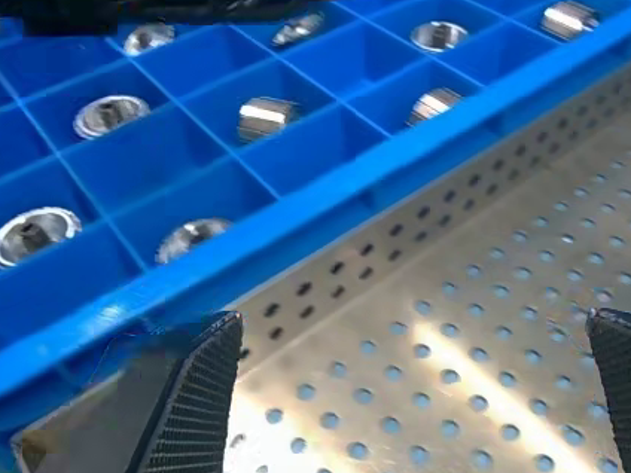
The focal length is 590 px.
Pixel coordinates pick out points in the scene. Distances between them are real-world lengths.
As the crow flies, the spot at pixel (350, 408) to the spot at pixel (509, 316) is 8 centimeters.
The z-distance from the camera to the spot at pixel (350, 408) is 22 centimeters.
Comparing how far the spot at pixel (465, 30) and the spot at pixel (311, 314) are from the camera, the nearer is the spot at pixel (311, 314).
